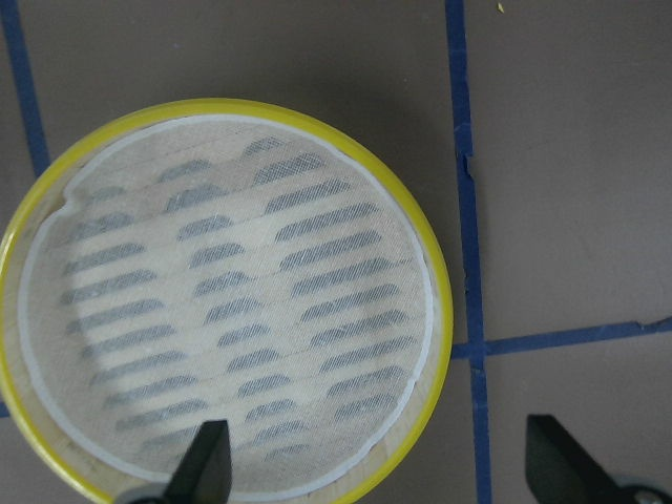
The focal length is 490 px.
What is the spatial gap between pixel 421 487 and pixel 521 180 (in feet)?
0.69

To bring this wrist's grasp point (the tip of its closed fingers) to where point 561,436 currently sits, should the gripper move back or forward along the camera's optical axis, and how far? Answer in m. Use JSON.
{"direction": "back", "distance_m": 0.030}

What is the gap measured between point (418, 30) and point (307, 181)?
10.4 centimetres

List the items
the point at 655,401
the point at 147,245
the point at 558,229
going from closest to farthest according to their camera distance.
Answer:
1. the point at 147,245
2. the point at 558,229
3. the point at 655,401

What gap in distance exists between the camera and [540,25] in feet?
0.88

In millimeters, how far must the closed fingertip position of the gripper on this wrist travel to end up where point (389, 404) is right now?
119

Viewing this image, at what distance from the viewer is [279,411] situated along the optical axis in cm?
27.8

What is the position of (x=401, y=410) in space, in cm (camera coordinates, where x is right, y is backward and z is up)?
(3.3, -26.9, -8.9)

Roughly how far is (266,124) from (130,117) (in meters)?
0.06

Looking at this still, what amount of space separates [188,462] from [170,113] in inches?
6.35

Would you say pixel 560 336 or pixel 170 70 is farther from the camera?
pixel 560 336

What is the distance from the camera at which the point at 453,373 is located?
12.03 inches

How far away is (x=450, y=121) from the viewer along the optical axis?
0.28 metres

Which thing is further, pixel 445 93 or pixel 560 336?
pixel 560 336

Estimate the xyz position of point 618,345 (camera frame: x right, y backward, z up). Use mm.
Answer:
(175, -307, -62)

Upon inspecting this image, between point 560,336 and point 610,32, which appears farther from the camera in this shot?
point 560,336

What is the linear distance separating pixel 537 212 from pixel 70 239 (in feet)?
0.85

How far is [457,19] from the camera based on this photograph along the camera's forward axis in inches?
10.45

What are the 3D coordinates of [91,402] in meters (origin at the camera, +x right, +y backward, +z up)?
(-0.137, -0.265, -0.084)

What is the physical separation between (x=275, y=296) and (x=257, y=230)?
0.124 feet

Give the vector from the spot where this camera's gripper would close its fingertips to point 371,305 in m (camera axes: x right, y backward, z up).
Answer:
(0.005, -0.108, 0.029)

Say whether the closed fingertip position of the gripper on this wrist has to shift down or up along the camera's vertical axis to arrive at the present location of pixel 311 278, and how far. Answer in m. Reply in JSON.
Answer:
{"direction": "up", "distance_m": 0.044}

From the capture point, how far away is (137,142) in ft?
0.77

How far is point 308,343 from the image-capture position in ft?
0.89

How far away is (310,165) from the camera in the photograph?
0.817 ft

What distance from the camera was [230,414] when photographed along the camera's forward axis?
27.7 centimetres

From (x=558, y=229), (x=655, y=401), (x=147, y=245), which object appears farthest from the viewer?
(x=655, y=401)
